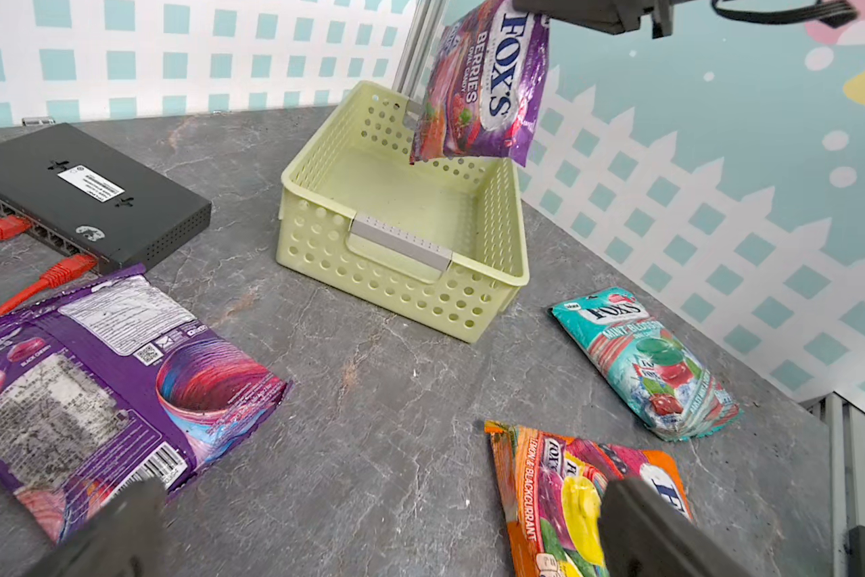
The purple bag at (x=93, y=392) is on the left or the right of the end effector?
left

What is the remaining forward travel for the fingers to reach the fruit bag at (x=657, y=375) (mm)? Number only.
256

I need the approach-axis distance from the fingertips to the purple bag at (x=93, y=392). Answer in mm. Number only.
125

Are my fingertips within 200 millimetres of the basket at (x=395, y=245)?
no

In the left-right direction, how far is the fruit bag at (x=657, y=375) from the fingers (mm)? Number only. Positive means right.
+253

